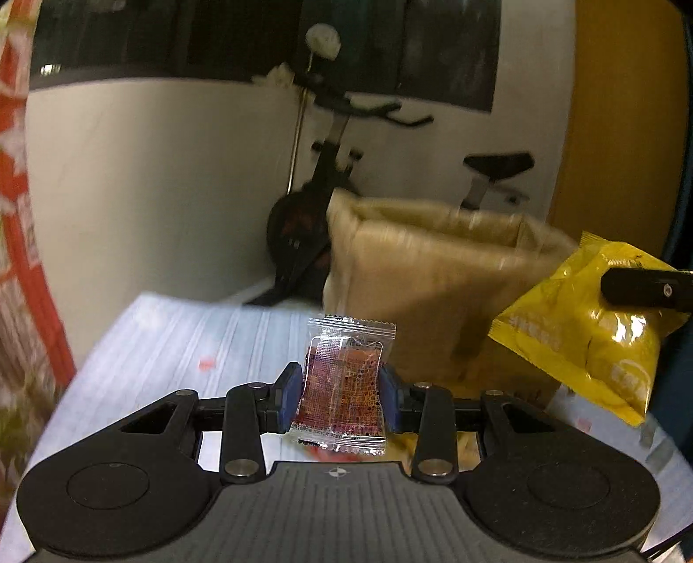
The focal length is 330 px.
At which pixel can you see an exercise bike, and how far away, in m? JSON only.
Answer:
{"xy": [328, 181], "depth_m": 1.257}

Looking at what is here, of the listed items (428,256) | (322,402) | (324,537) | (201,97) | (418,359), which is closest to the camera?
(324,537)

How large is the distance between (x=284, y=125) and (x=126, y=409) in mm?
1459

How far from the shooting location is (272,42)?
1.304 m

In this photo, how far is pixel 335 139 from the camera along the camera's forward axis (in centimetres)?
119.4

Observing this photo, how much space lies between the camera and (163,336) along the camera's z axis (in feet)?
1.510

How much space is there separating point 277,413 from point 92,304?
1.168m

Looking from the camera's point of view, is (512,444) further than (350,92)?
No

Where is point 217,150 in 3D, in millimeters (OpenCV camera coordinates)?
(-520, -536, 1185)

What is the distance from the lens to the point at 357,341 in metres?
0.145

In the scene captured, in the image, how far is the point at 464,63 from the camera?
1.100 metres

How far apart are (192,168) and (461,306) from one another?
1.181 m

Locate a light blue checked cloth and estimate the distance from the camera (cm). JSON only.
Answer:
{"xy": [170, 348], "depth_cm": 43.9}

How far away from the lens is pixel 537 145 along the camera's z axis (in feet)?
3.432

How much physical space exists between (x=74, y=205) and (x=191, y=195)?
48.9 cm

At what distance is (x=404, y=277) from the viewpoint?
0.259 meters

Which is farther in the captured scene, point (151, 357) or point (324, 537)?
point (151, 357)

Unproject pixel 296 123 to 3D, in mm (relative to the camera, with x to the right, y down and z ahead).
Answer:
(-248, -796, 1505)

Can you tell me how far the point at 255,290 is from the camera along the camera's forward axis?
1.621 meters
